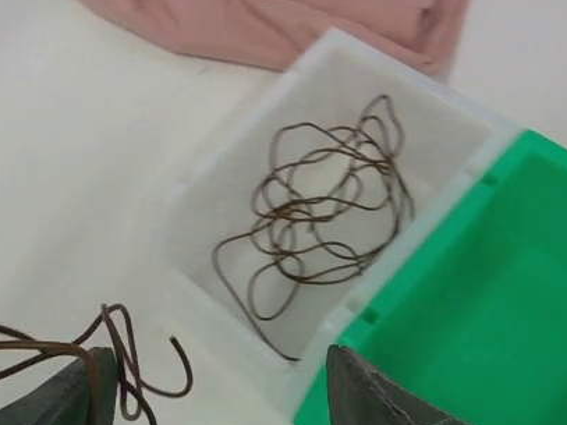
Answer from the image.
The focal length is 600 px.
Prompt: I need the white bin @ (459, 137) at the pink cloth @ (237, 7). Do I move it left or right in the picture?
Response: Left.

Prompt: To put the pink cloth @ (237, 7) at the white bin @ (459, 137), which way in the frame must it move? Answer with up or down.
Response: Down.

